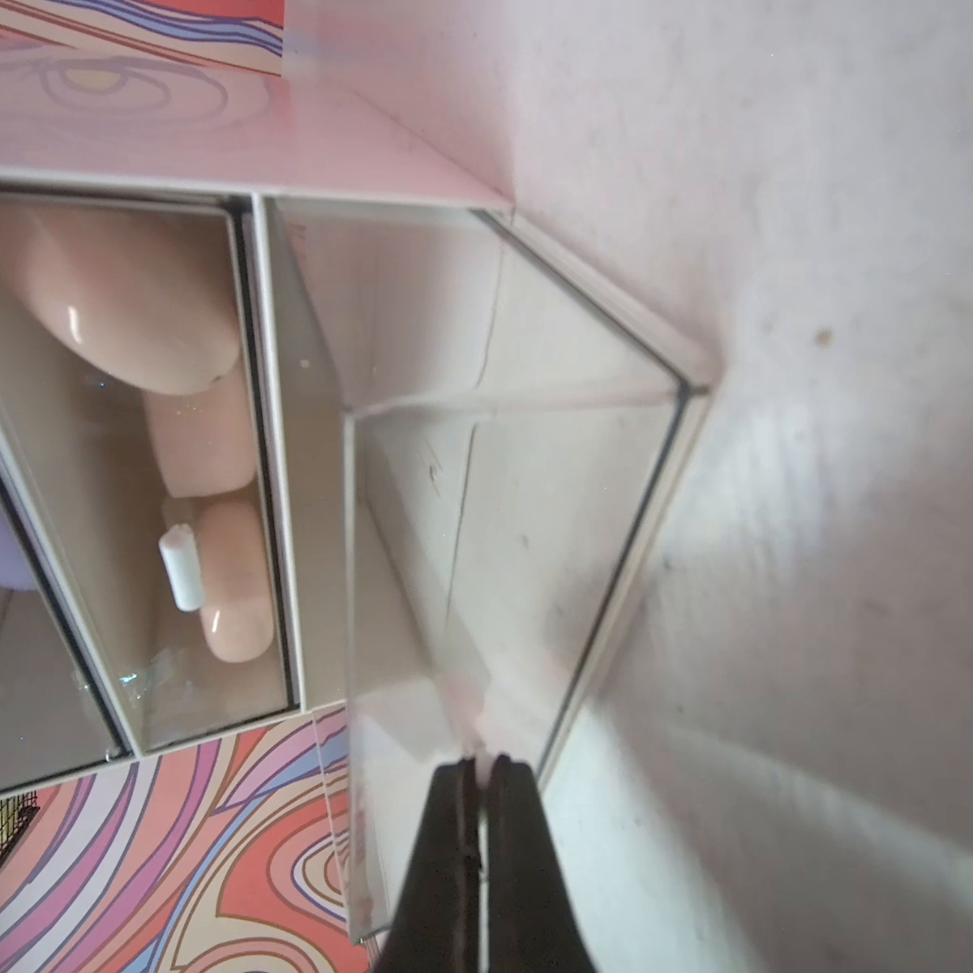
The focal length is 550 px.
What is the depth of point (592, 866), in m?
0.115
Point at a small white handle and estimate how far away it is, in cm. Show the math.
Pixel: (176, 545)
Endpoints: (173, 525), (189, 611)
Size in pixels = √((189 - 173)² + (611 - 525)²) = 87 px
Physical size ≈ 1.9 cm
Distance from the camera = focal length × physical size / size in pixels = 550 × 1.9 / 87 = 12.0 cm
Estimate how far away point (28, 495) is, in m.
0.107
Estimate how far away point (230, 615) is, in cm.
15.8
